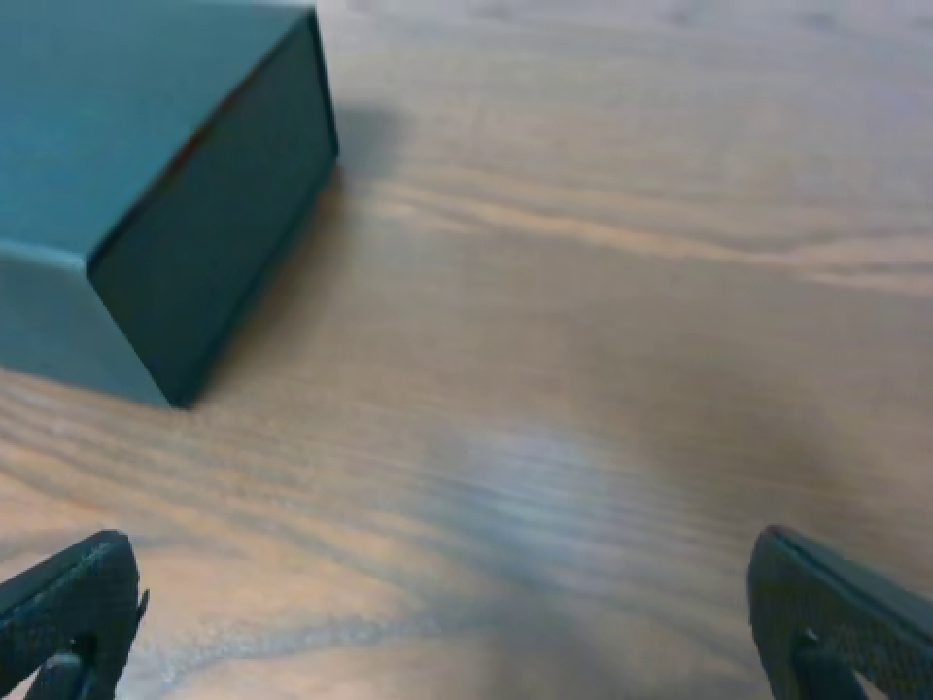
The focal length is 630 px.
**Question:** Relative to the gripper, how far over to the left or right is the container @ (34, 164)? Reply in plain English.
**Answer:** Approximately 14.2 cm left.

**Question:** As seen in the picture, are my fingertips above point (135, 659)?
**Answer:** Yes.

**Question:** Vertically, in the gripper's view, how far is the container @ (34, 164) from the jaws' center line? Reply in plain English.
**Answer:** The container @ (34, 164) is 3.8 cm up.

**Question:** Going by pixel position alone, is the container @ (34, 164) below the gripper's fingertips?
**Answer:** No.

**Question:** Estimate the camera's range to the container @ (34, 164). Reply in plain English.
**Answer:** Estimated at 22.1 cm.

